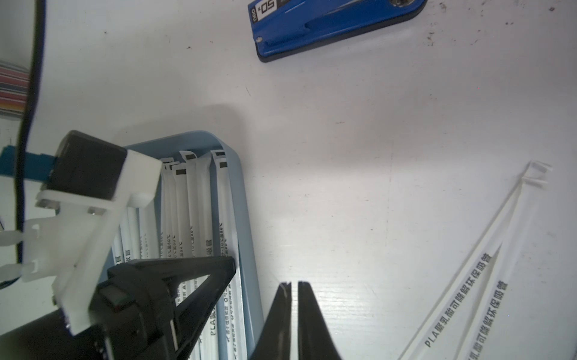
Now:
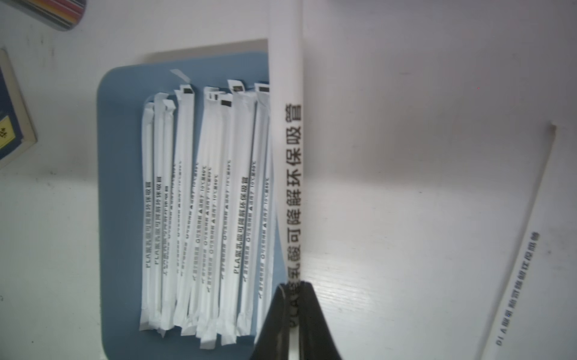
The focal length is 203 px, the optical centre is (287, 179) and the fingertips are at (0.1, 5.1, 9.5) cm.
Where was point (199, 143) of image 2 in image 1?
[161, 213]
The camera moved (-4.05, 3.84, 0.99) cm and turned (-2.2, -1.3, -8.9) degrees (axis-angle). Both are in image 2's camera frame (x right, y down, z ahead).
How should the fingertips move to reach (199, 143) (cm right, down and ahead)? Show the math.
In image 1: (161, 213)
Lens distortion: small, but non-square pixels can throw off triangulation
Depth ~ 20.4 cm
Right of the camera ~ -8.9 cm
Down from the camera ~ -3.4 cm
From the fingertips = (right, down, depth) - fingertips = (-8.9, -3.4, 20.4) - (0.1, 5.1, 9.5) = (-9.0, -8.5, 10.9) cm
Between the fingers? no
